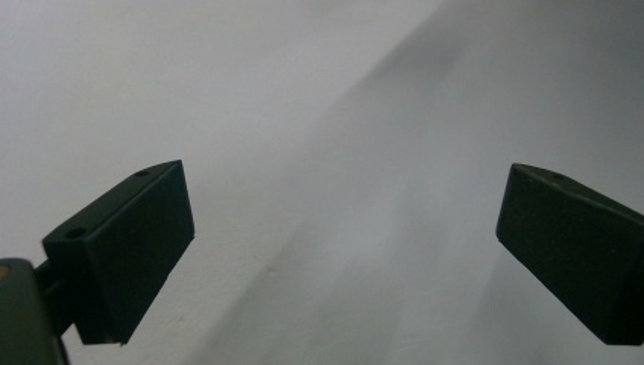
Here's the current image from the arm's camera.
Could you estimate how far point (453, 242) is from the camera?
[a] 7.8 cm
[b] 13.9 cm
[b]

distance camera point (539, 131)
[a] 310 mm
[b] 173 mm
[b]

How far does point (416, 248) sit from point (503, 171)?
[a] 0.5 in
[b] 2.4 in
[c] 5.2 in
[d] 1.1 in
[b]

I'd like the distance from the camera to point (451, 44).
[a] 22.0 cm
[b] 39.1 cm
[a]

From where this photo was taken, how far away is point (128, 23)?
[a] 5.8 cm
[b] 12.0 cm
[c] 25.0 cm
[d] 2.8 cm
[c]

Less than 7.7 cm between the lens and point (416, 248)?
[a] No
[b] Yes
[a]

